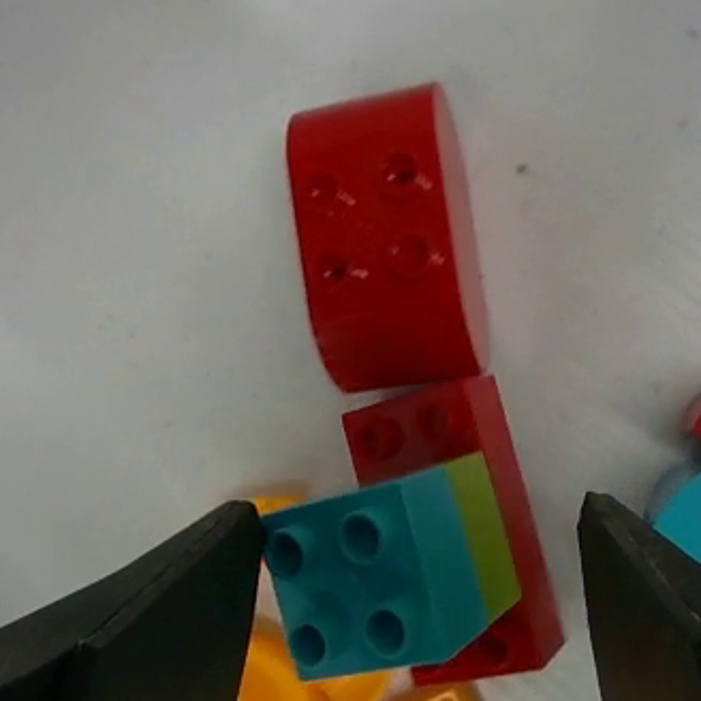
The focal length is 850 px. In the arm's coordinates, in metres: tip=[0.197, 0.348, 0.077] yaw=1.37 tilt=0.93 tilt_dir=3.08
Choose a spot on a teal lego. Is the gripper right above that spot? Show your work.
Teal lego: at (375, 578)
Spot straight below the gripper: (418, 516)
Gap right in the image ≈ -0.004 m
Gap up in the image ≈ -0.008 m
Image right, in the arm's axes = (cos(yaw), sin(yaw)) = (cos(1.37), sin(1.37)) = (0.199, 0.980)
Image up, in the arm's axes = (-sin(yaw), cos(yaw)) = (-0.980, 0.199)
Move = gap right × image right + gap up × image up = -0.004 × (0.199, 0.980) + (-0.008) × (-0.980, 0.199) = (0.007, -0.006) m
Goal = tip + move = (0.197, 0.348) + (0.007, -0.006) = (0.204, 0.342) m
Distance to move = √(0.007² + (-0.006)²) = 0.009 m
Lined up (within 0.02 m)? 0.009 < 0.02, so yes
